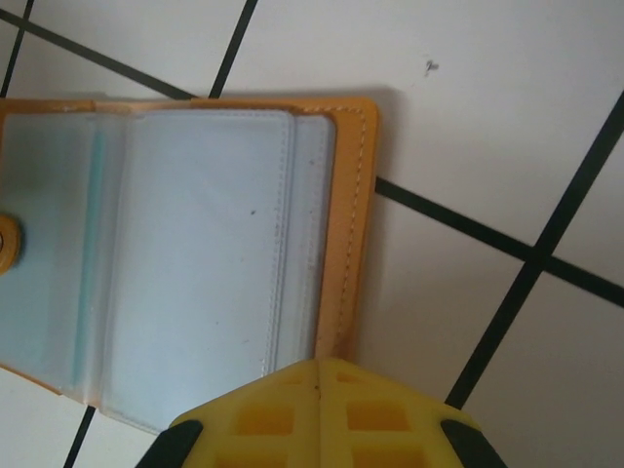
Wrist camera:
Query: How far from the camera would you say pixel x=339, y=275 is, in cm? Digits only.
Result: 9.5
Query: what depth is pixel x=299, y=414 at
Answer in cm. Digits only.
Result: 6.6
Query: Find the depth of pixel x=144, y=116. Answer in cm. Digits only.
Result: 11.7
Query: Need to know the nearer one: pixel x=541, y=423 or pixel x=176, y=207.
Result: pixel x=541, y=423
